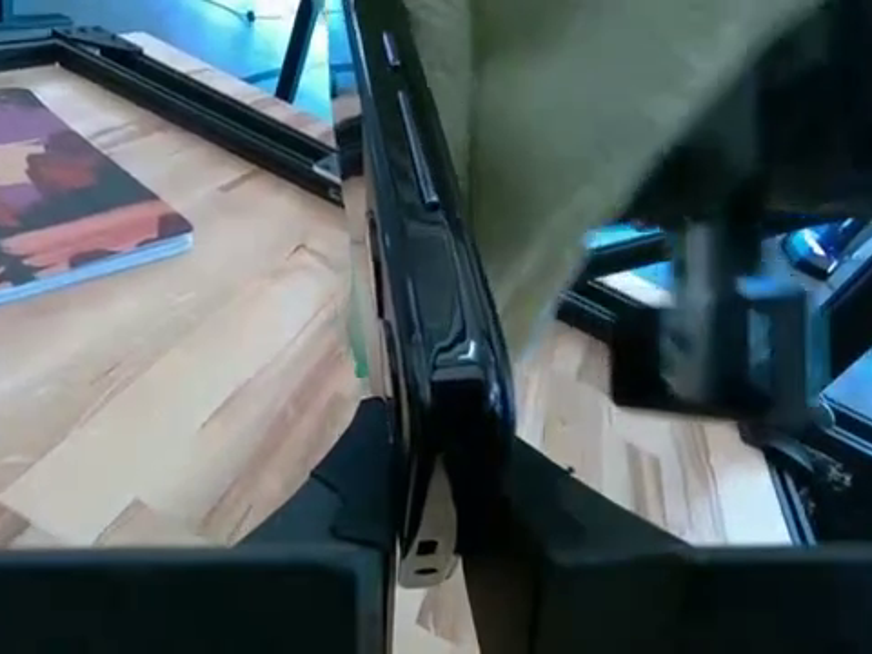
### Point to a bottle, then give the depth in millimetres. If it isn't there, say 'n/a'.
n/a

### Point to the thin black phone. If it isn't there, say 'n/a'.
422,346

